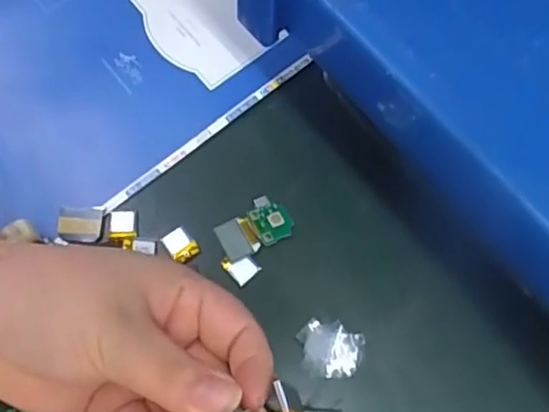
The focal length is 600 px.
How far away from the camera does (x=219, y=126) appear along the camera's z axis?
12.99 inches

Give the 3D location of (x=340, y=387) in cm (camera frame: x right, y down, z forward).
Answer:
(3.3, 9.0, 29.7)

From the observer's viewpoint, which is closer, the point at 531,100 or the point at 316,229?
the point at 531,100

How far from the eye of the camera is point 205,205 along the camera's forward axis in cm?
31.7

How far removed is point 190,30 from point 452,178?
6.65 inches

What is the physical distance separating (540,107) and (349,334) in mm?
140

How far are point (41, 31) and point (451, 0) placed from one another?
0.745 ft

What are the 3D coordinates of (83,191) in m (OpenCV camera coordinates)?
(-0.102, -0.008, 0.316)

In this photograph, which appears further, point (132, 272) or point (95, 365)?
point (132, 272)

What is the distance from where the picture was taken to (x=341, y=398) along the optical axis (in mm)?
295

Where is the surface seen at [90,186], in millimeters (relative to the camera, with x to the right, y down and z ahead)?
(-98, -10, 318)

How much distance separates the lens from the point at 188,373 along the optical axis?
0.205 meters

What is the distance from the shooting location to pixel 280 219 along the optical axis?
1.036 ft

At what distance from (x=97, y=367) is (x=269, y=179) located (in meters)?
0.147

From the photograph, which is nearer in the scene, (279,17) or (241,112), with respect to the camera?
(279,17)

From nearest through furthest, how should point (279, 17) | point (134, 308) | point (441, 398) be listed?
point (134, 308)
point (279, 17)
point (441, 398)

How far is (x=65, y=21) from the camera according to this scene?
1.139ft

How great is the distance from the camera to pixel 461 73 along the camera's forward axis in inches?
10.52

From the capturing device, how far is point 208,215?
31.5cm

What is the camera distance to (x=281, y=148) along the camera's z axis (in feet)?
1.090

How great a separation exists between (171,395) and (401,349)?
138mm

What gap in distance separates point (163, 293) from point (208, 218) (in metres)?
0.083

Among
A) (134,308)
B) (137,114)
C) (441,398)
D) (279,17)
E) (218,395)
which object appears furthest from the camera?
(137,114)
